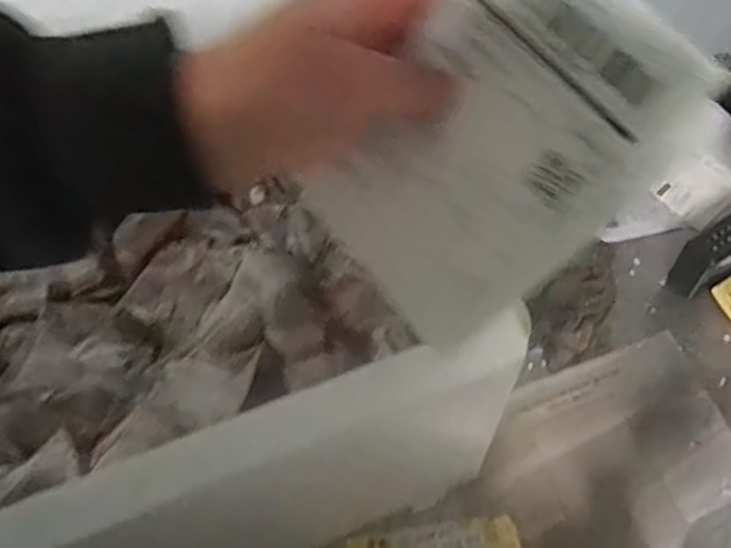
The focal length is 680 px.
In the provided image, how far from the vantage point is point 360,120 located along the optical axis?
0.776 ft

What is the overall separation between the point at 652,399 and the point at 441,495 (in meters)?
0.25

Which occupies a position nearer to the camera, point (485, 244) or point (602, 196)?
point (602, 196)

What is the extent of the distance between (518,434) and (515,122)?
498 mm

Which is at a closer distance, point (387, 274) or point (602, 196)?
point (602, 196)

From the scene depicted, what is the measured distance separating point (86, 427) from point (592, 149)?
1.398ft

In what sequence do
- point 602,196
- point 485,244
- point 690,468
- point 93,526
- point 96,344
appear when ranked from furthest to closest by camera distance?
point 690,468 > point 96,344 > point 93,526 > point 485,244 > point 602,196

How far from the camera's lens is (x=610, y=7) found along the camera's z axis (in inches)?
8.93

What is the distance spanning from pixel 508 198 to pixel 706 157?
2.273 ft

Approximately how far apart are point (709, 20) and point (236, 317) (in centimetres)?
75.9

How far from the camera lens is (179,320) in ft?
1.97

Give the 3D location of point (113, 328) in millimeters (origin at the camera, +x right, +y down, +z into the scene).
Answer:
(-212, 46, 600)

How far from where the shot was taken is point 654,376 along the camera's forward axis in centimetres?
71.1

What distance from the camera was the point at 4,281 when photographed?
0.62 m

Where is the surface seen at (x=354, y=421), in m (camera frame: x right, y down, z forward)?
(-0.006, 0.084, 0.387)

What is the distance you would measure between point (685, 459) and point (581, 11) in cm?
57.9

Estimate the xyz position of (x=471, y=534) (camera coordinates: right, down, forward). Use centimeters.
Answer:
(10.5, 25.5, 65.3)

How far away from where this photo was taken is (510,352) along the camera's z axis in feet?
1.26

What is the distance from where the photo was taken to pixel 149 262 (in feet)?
2.12

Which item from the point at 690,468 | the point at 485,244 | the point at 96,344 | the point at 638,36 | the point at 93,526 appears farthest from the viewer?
the point at 690,468

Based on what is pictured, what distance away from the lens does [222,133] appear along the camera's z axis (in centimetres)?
23.0

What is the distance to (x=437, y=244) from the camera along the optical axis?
0.952 ft

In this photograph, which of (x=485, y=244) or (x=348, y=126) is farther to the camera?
(x=485, y=244)
